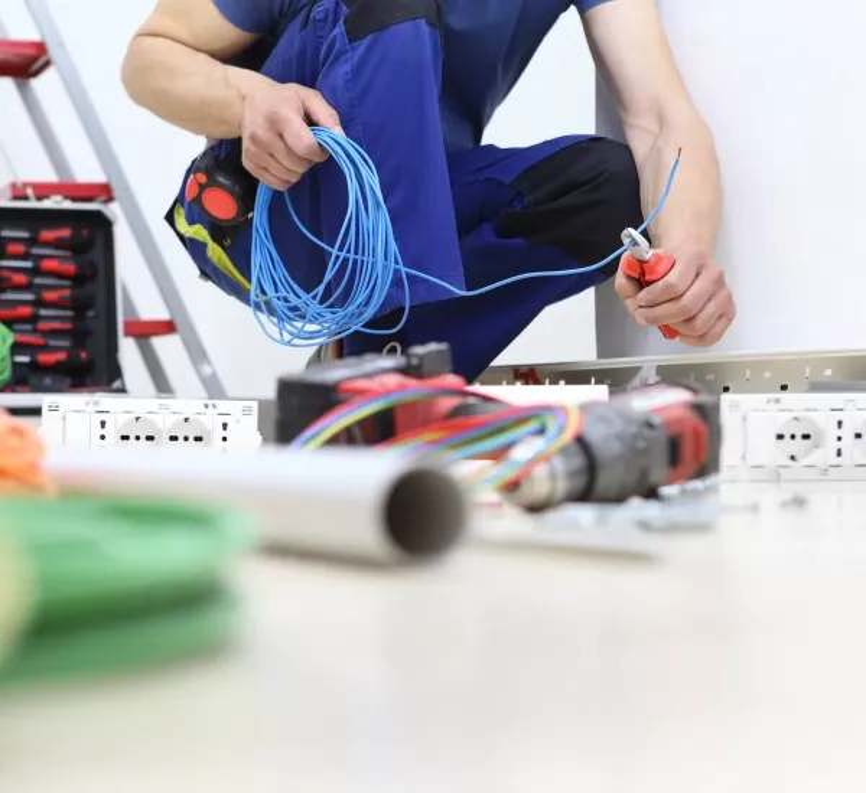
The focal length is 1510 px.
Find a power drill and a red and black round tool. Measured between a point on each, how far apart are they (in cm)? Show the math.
Power drill: at (572, 475), depth ~ 76.8 cm
Red and black round tool: at (222, 186), depth ~ 148.7 cm
Gap across the image ~ 37.3 cm
Depth gap = 148.7 - 76.8 = 71.9 cm
Distance = sqrt(gap across the image**2 + depth gap**2) = sqrt(37.3**2 + 71.9**2) = 81.0 cm
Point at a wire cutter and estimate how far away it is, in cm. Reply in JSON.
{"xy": [647, 267], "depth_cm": 130.0}
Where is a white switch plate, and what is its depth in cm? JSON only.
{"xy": [149, 421], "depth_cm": 115.0}
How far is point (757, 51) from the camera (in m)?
1.483
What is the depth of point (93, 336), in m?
2.183
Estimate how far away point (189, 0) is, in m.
1.530
